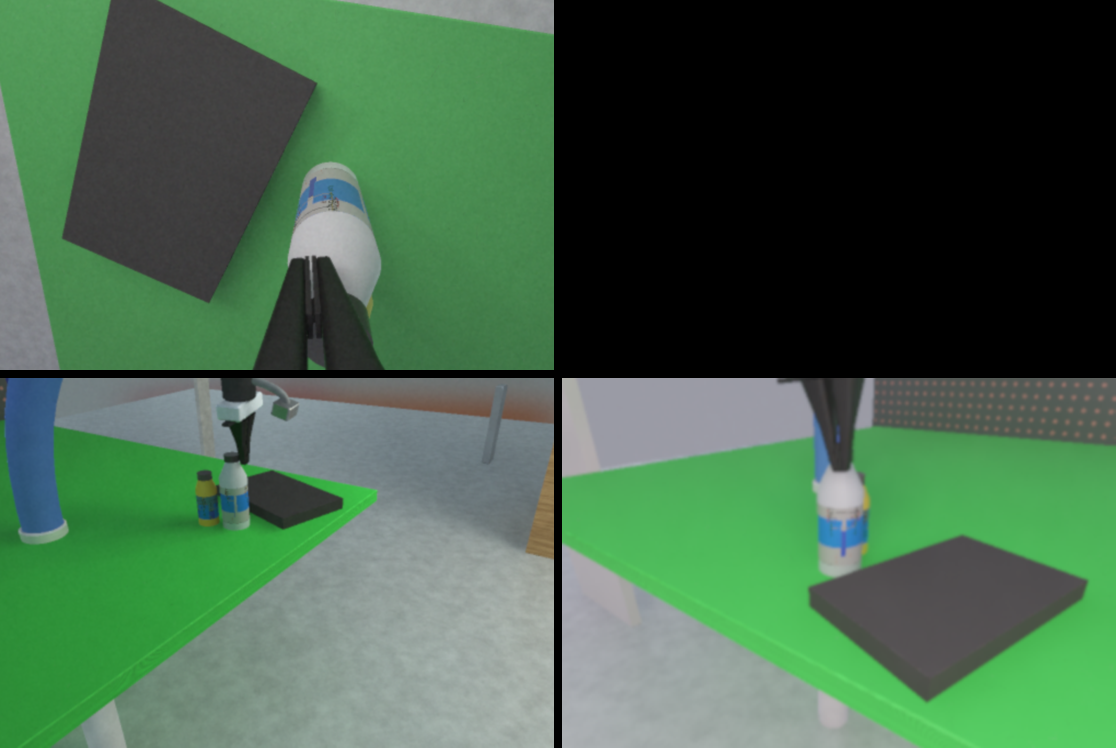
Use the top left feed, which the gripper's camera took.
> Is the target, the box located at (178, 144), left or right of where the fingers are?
left
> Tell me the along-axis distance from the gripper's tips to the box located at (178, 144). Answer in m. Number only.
0.114
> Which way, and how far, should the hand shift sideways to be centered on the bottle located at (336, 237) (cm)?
1.5 right
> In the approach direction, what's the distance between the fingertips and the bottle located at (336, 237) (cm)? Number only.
1.8
